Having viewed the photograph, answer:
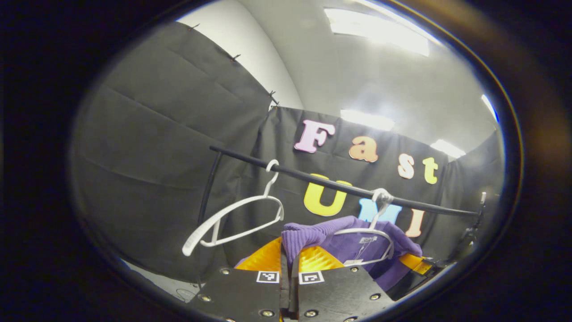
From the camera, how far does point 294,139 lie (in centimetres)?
118.6

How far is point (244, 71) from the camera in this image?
0.961 m

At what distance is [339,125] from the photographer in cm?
116.4

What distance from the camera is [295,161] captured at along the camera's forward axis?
112.3cm

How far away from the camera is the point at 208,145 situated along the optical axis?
2.736ft

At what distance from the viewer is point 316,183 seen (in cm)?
28.4

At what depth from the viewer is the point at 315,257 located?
9.0 cm

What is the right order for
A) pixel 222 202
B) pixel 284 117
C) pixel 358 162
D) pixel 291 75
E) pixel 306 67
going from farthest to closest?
pixel 291 75
pixel 306 67
pixel 284 117
pixel 358 162
pixel 222 202

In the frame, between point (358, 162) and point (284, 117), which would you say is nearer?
point (358, 162)

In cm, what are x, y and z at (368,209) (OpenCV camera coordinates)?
(58.8, 37.8, 84.6)

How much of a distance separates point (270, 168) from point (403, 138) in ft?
4.306

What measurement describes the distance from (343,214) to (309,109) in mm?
2822

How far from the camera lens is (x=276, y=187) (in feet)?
3.395

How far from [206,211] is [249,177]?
43.2 centimetres

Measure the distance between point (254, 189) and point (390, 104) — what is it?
263.0 centimetres

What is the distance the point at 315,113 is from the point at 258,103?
21.41 inches

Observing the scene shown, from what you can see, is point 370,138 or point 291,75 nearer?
point 370,138

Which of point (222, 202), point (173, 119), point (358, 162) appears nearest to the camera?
point (173, 119)

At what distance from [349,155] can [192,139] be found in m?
1.127

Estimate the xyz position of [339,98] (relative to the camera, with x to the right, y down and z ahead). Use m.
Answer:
(1.011, -1.373, 2.298)

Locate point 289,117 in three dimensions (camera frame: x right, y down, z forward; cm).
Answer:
(3.4, -48.2, 128.4)

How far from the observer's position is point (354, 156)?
103.5 cm

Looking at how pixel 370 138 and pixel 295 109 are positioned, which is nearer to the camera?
pixel 370 138
